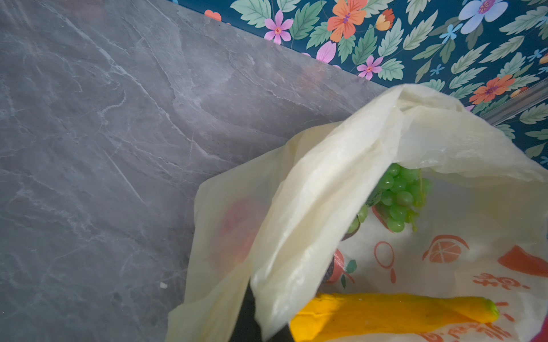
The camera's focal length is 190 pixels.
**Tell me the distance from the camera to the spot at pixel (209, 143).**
224 millimetres

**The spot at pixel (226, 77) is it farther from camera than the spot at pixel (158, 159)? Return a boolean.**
true

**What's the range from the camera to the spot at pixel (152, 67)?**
246 millimetres

